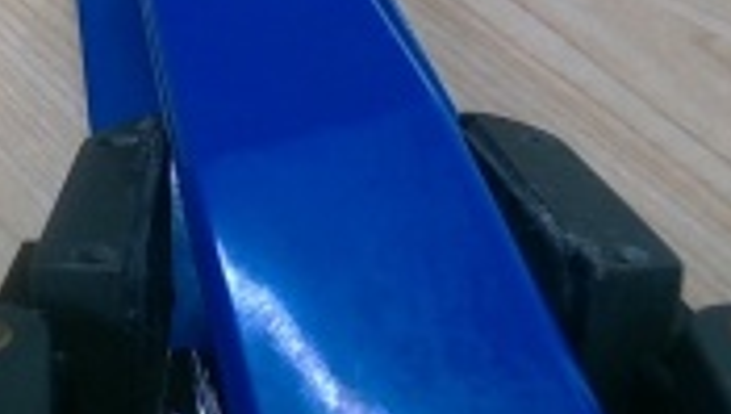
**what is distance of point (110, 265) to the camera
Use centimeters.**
7.0 centimeters

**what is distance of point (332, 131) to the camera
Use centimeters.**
8.2 centimeters

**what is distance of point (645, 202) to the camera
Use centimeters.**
13.7 centimeters

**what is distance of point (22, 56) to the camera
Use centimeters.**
15.3 centimeters

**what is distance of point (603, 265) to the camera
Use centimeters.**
7.5 centimeters

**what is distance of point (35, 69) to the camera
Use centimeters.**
15.2 centimeters

